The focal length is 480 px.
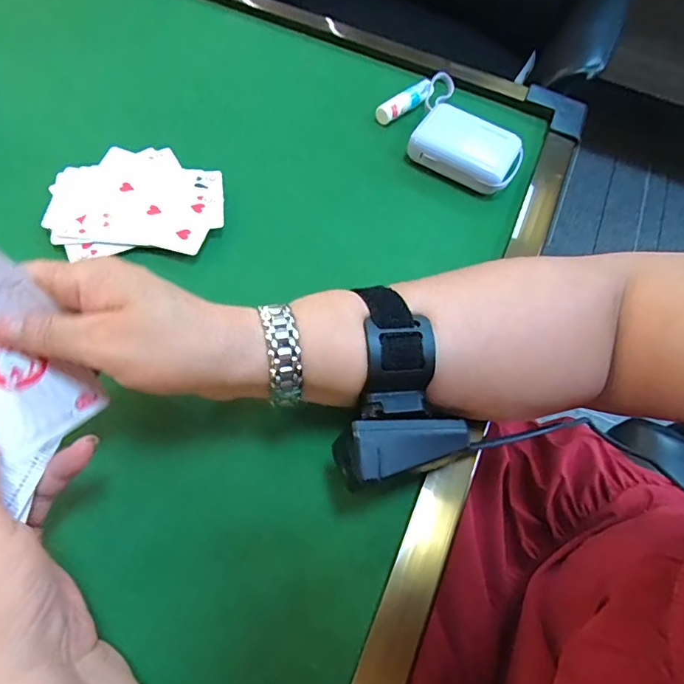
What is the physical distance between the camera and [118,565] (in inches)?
9.86

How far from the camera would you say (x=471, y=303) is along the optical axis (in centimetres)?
25.9

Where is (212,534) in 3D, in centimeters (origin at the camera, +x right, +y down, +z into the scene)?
(-7.3, 10.7, 26.6)

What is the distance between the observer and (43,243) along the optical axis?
0.333 metres

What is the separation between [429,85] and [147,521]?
16.95 inches

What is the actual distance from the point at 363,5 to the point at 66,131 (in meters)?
0.934

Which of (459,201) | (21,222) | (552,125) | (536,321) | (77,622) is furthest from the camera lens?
(552,125)

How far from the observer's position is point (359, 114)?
1.410ft

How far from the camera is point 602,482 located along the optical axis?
1.372 ft

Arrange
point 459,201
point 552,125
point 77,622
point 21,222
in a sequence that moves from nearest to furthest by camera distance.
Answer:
point 77,622 < point 21,222 < point 459,201 < point 552,125

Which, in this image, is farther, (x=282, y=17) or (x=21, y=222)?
(x=282, y=17)

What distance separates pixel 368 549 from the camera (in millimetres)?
271

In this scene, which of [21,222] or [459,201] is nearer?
[21,222]

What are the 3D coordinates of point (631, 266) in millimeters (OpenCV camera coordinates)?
(162, -43, 272)

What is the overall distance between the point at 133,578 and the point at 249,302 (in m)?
0.185

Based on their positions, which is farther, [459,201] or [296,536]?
[459,201]

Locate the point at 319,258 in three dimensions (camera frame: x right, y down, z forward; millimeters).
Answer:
(-17, -63, 359)

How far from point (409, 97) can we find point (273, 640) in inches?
16.81

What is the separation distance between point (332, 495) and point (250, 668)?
9.2cm

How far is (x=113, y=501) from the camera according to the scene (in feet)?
0.867

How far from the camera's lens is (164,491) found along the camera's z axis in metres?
0.272

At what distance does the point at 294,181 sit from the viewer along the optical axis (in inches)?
14.73

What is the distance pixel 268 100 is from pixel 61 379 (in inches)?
11.99
